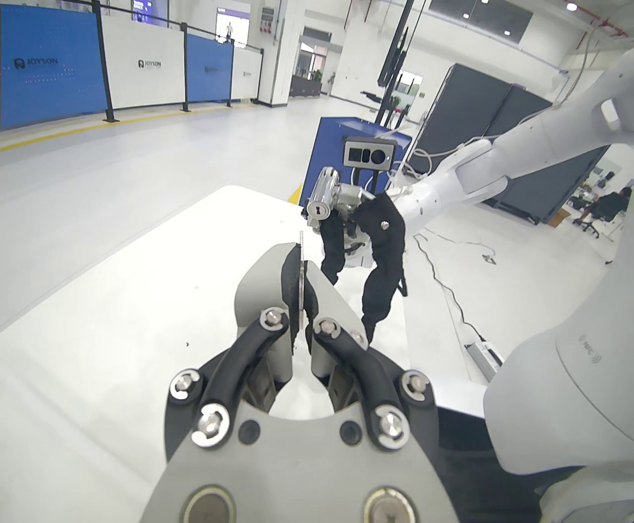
<question>The point at [110, 147] and the keyhole located at [318, 211]: which is further from the camera?</question>
<answer>the point at [110, 147]</answer>
<question>Tell me the distance between the camera and the point at [371, 26]. I need it in meters. Roughly is fine.</question>
<answer>around 5.1 meters</answer>
<question>Range to the point at [382, 194]? I need it in meters. Roughly is fine.</question>
<answer>around 0.2 meters</answer>
<question>How much further away from here is the point at [150, 126] than the point at [459, 199]? I need it in meters. Roughly is fine.</question>
<answer>around 2.3 meters</answer>
<question>How far does the camera sit from the point at [290, 116]? I need it in meters. Roughly is fine.</question>
<answer>around 5.0 meters</answer>
<question>Based on this photo, what's the distance between the point at [459, 199] and the keyhole located at [318, 211]? I need it in meters. Roughly is fine.</question>
<answer>around 0.4 meters</answer>
